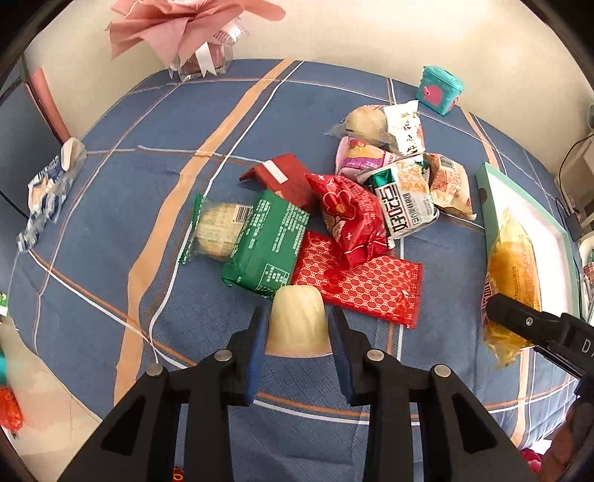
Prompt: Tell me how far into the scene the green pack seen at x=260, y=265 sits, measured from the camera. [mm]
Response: 149 mm

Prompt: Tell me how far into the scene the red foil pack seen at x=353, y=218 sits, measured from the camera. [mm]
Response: 158 mm

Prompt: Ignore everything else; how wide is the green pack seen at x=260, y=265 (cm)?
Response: 4.4 cm

